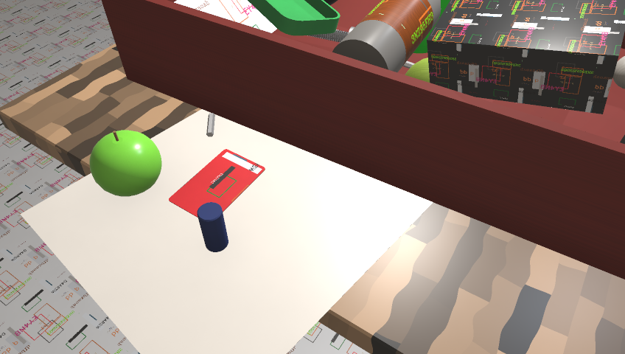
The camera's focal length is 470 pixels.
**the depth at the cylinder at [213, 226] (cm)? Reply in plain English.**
Roughly 38.5 cm from the viewpoint.

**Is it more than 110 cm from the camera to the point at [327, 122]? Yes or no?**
no

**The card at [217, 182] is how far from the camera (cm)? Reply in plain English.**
It's 46.8 cm away.

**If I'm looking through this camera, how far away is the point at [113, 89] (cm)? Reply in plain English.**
Approximately 57.3 cm.

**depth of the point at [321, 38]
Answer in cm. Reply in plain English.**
Roughly 63.8 cm from the viewpoint.

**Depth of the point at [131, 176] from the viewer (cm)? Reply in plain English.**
Looks like 42.0 cm.

